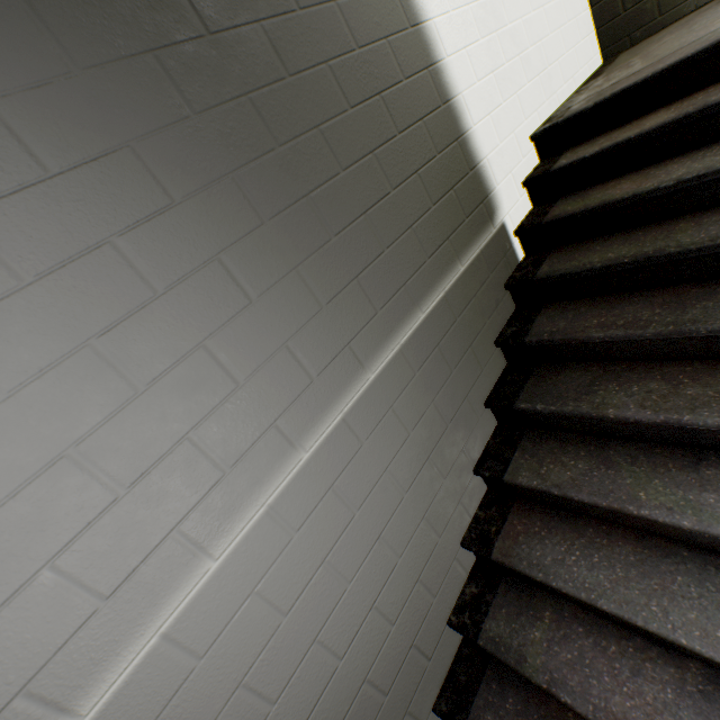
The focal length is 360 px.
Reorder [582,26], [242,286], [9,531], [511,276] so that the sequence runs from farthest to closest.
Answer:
[582,26], [511,276], [242,286], [9,531]

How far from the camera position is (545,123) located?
2.34 metres

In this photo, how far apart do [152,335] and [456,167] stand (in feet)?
5.28

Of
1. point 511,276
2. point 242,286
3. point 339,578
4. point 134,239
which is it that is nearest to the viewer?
point 134,239

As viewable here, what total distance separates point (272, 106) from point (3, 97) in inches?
26.9

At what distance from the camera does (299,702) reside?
3.92 feet

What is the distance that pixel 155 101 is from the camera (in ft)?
3.18

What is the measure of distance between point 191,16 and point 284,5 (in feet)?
1.19

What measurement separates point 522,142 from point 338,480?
2.29 metres

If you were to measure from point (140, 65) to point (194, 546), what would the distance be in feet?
4.26

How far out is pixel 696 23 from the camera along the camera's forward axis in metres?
2.22

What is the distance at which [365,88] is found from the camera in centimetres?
143

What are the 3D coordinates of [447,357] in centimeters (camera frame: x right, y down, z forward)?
(42, -1, 172)

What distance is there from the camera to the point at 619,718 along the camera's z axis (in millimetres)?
1176

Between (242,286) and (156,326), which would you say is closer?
(156,326)

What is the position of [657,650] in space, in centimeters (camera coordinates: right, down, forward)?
(103, 101, 125)

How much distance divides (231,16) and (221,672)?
195cm

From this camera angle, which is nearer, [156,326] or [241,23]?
[156,326]

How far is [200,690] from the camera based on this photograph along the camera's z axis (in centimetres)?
100

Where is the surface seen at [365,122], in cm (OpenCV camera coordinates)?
(2, -94, 143)

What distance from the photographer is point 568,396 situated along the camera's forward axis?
1634 millimetres

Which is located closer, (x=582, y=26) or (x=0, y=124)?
(x=0, y=124)

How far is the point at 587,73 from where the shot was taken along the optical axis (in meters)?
2.95
